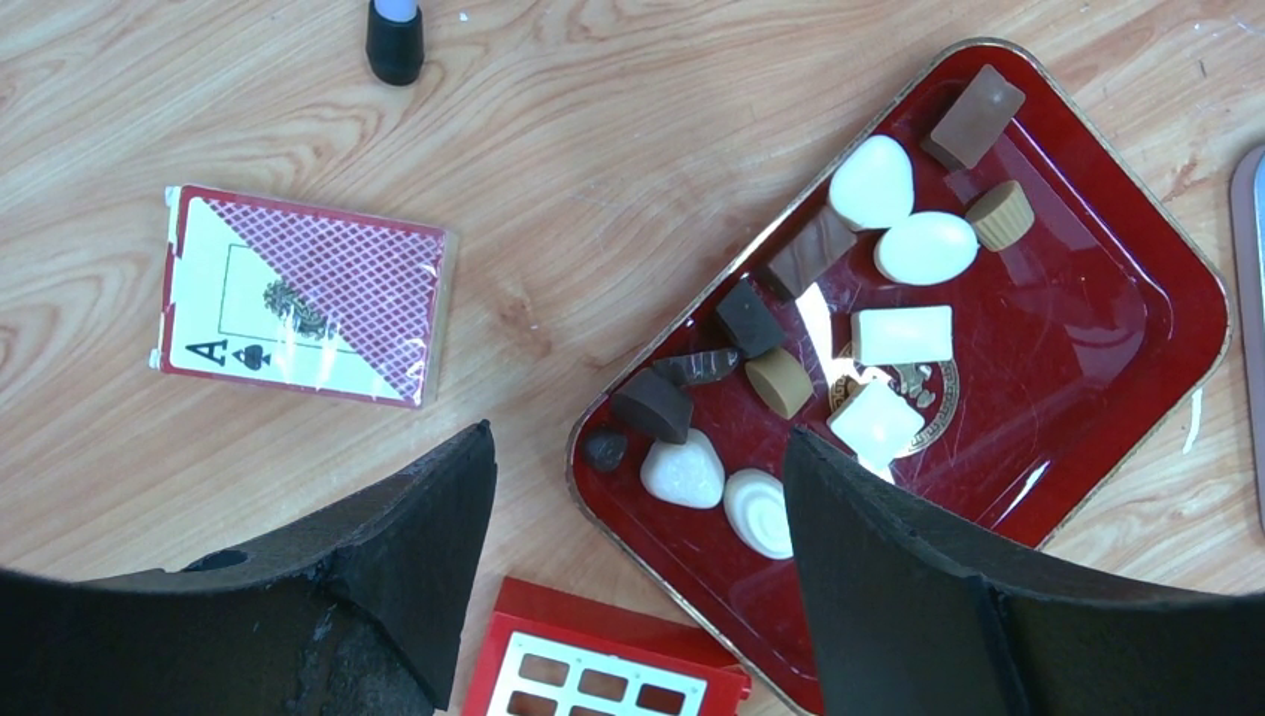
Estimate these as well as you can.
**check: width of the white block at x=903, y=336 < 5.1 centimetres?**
yes

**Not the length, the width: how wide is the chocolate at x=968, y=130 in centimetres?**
The estimated width of the chocolate at x=968, y=130 is 2.1 centimetres.

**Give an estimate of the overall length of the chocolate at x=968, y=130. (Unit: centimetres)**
Tip to tip, the chocolate at x=968, y=130 measures about 3.8 centimetres.

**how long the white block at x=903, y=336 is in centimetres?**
In real life, the white block at x=903, y=336 is about 3.9 centimetres long.

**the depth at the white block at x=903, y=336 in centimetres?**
The camera's distance to the white block at x=903, y=336 comes out to 24.4 centimetres.

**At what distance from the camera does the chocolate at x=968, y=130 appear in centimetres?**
The distance between the lens and the chocolate at x=968, y=130 is 24.1 centimetres.

